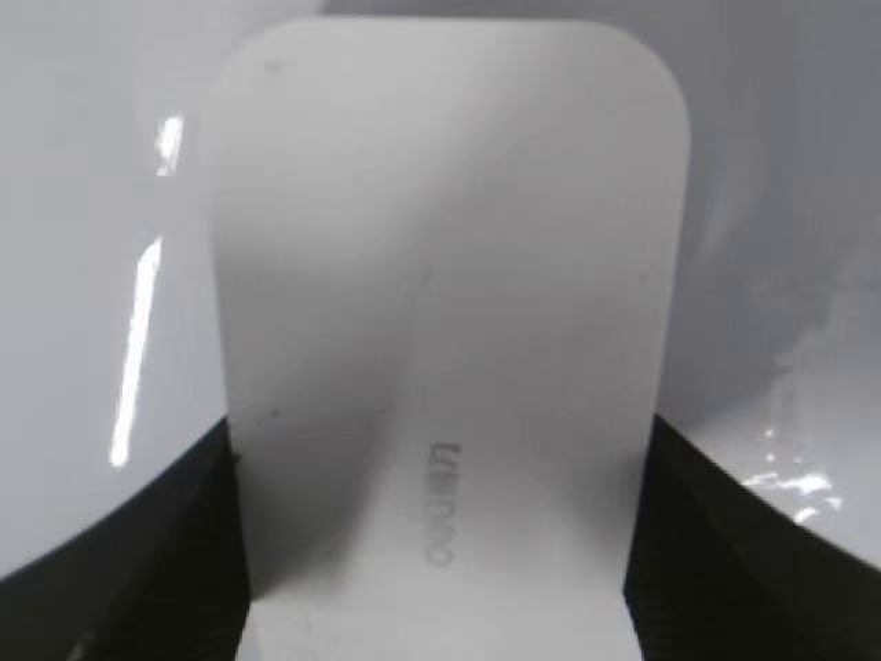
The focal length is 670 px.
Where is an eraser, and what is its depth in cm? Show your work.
Position in the image: (441, 276)
Edges: (223, 339), (664, 339)
Apparent size = 664 - 223 = 441 px
Physical size ~ 6.2 cm
Depth = focal length * physical size / apparent size = 670 * 6.2 / 441 = 9.4 cm
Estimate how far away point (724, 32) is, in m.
0.117
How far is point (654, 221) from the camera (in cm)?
9.0
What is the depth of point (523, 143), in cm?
8.7
